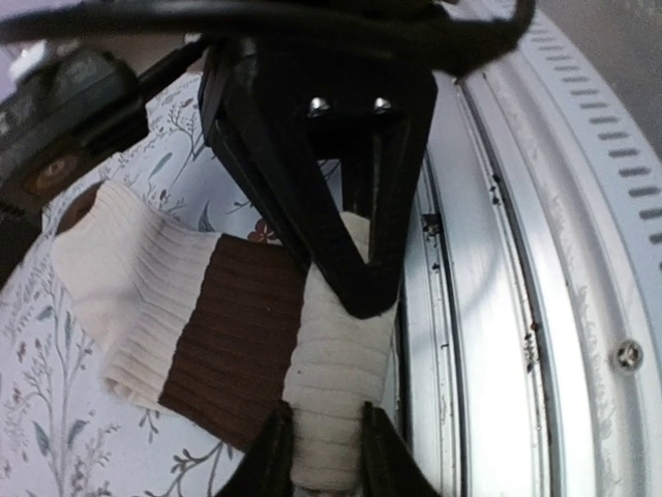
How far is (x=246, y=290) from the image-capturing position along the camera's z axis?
5.53 inches

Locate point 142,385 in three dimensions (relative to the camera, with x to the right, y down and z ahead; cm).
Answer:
(-7.9, 6.1, 12.8)

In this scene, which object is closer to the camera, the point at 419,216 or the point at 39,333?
the point at 419,216

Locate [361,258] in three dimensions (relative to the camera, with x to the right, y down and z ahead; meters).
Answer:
(0.010, 0.004, 0.101)

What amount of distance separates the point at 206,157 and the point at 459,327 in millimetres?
177

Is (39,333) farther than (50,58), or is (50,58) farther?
(39,333)

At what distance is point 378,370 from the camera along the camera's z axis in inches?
3.98

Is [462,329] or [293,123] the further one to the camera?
[462,329]

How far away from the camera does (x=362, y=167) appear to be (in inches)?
4.42

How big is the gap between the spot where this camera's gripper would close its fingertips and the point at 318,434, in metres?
0.007

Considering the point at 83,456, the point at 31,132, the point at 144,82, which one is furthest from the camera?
the point at 83,456

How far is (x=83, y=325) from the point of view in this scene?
162mm

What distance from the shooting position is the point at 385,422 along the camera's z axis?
0.08m

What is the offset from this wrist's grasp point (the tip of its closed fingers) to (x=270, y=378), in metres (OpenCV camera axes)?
(-0.021, -0.004, 0.024)

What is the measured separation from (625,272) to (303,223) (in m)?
0.11

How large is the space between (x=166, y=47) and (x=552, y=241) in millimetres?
147

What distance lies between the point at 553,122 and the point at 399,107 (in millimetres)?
93

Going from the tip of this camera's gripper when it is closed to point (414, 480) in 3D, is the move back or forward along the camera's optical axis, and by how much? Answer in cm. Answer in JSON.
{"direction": "back", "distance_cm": 3.6}

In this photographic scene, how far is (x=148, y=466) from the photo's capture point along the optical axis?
0.12m

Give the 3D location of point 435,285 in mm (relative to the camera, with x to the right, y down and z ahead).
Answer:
(39, 15, 122)

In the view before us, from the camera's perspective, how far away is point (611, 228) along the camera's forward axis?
0.338 feet

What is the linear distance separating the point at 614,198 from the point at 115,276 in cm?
23.3

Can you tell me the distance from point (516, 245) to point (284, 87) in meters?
0.10

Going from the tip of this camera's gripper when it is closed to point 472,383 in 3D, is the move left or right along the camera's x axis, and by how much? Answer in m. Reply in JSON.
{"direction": "right", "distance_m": 0.046}

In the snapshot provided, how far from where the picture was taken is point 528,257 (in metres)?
0.11

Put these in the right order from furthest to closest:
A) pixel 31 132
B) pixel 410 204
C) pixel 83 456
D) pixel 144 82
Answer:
pixel 83 456
pixel 410 204
pixel 144 82
pixel 31 132

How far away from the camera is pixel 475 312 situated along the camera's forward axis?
11.1 centimetres
